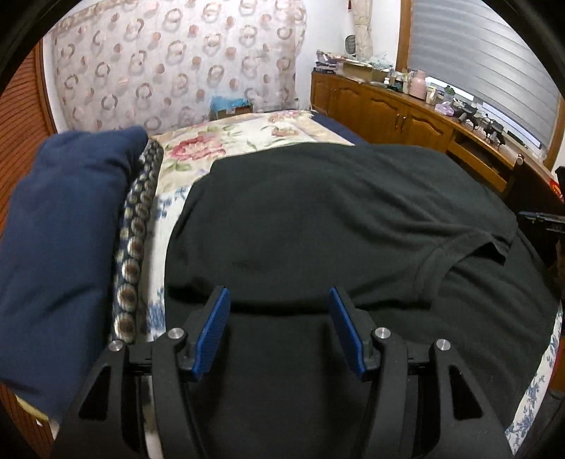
The black T-shirt near column 318, row 219 nearer to the lens than the spot at pixel column 293, row 331? (yes/no)
Don't guess: give "n/a" if it isn't shown.
Answer: no
Find the floral bed cover and give the pixel. Don't guess: give "n/a" if it isn't shown.
Answer: column 198, row 148
Do you have the patterned cloth in sight? (yes/no)
Answer: yes
